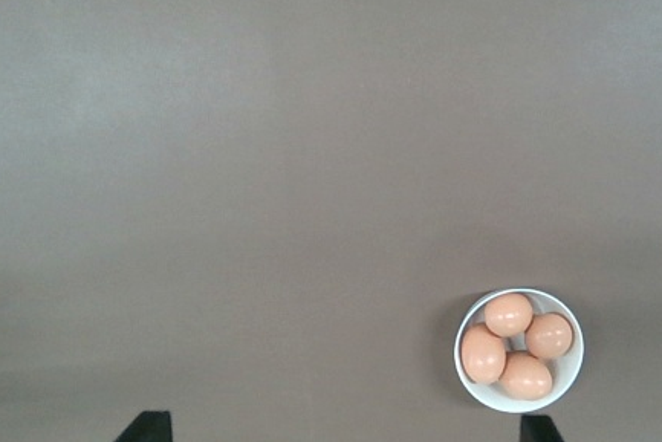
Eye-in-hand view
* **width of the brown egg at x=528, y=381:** 4 cm
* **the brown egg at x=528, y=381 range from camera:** 52 cm
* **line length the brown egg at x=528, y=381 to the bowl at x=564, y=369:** 4 cm
